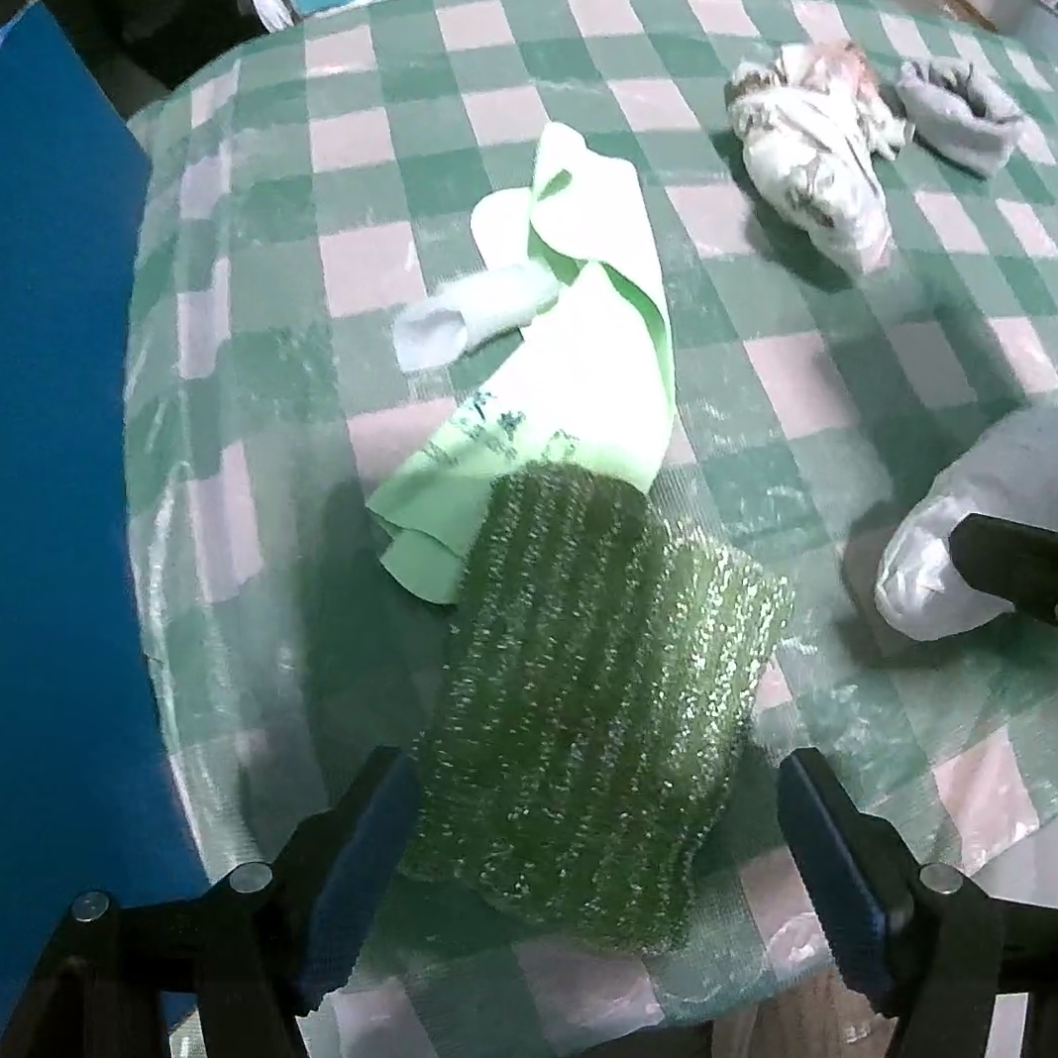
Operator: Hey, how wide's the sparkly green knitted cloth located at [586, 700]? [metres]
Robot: 0.072 metres
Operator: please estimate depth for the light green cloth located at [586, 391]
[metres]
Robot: 0.147 metres
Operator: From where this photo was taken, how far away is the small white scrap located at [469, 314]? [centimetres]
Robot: 14.8 centimetres
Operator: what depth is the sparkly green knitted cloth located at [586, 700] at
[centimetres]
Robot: 13.3 centimetres
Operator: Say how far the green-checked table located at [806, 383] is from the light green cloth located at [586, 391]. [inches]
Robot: 3.0 inches
